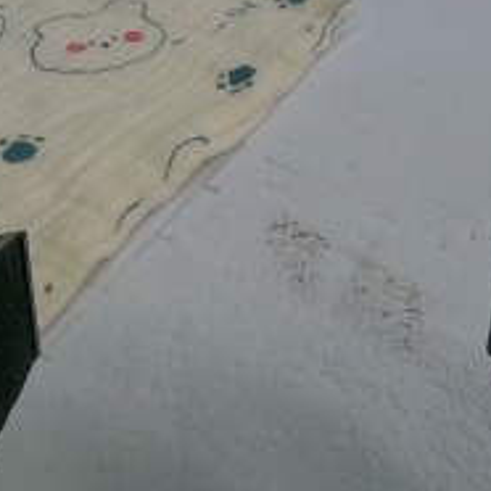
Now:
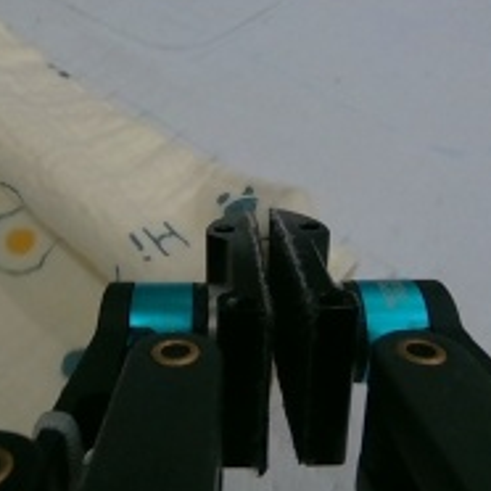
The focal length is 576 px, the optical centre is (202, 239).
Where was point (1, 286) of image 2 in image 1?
out of view
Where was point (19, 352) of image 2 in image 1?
out of view
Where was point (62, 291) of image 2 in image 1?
out of view
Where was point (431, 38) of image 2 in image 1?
out of view
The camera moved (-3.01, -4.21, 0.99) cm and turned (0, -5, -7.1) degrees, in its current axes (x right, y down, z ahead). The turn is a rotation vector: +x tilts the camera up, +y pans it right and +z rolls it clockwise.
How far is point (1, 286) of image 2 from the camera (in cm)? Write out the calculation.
Same point in image 1: out of view, so can't triangulate
Depth ≈ 18.0 cm
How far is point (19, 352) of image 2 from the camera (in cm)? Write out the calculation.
Same point in image 1: out of view, so can't triangulate
Depth ≈ 16.6 cm
